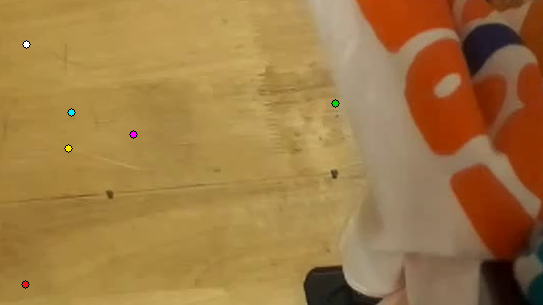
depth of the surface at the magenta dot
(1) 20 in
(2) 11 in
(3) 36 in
(1)
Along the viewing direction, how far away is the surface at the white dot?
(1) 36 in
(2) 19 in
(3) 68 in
(2)
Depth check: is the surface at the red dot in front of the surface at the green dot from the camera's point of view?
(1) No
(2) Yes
(1)
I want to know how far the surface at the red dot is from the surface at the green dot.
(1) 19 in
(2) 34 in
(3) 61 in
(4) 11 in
(4)
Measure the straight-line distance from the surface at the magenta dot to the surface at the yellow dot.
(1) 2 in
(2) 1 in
(1)
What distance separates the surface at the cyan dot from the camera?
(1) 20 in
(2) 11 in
(1)
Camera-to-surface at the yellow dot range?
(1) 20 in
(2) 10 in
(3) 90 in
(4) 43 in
(1)
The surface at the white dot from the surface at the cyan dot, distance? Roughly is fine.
2 in
